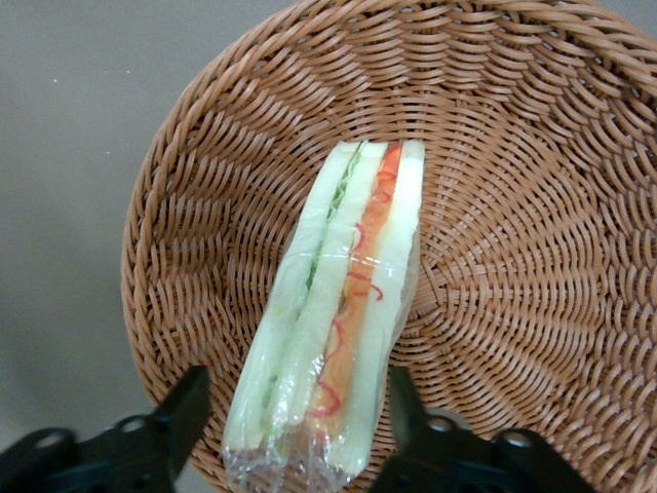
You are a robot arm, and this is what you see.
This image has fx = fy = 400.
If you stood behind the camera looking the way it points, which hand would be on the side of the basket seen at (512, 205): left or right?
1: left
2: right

2: right

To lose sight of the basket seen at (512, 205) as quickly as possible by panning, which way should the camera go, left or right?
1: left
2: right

1: left

